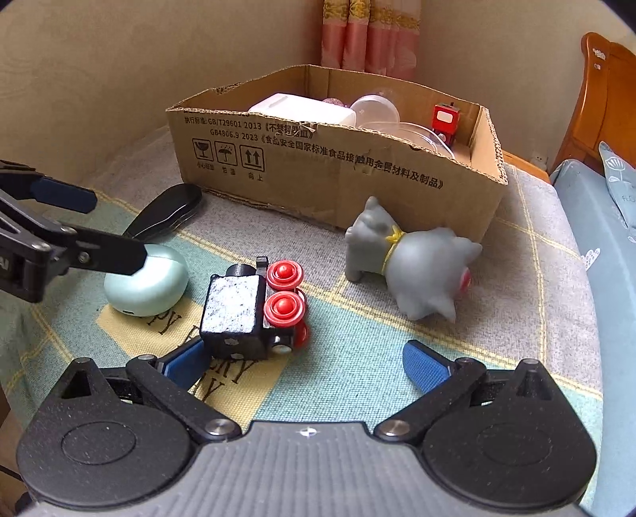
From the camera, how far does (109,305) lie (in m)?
0.167

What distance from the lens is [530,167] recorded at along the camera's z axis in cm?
33.6

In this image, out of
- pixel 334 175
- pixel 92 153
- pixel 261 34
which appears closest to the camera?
pixel 334 175

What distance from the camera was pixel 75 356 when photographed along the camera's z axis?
0.139 metres

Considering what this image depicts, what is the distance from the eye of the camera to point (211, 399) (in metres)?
0.134

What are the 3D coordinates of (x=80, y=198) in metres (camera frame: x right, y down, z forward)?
(-0.170, -0.056, 0.169)

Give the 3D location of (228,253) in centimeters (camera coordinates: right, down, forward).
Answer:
(-5.4, -1.3, 19.9)

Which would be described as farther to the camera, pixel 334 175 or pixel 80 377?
pixel 334 175

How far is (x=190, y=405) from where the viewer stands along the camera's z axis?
6.4 centimetres

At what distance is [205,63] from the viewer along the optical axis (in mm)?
378

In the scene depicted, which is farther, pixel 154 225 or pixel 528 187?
pixel 528 187

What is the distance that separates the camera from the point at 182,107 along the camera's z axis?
0.209 metres

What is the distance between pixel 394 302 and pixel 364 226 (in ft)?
0.170

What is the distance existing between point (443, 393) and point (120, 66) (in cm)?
44.8

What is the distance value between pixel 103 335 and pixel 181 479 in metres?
0.154

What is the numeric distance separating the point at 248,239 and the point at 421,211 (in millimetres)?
119

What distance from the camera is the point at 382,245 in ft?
0.512

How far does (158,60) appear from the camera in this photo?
0.300 metres

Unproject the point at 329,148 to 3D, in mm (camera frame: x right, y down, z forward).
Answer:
(13, -75, 168)

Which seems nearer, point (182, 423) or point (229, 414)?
point (182, 423)

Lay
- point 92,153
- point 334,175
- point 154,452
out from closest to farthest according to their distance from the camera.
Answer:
point 154,452 → point 334,175 → point 92,153

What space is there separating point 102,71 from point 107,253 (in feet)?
1.032

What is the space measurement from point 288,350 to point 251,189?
0.464ft
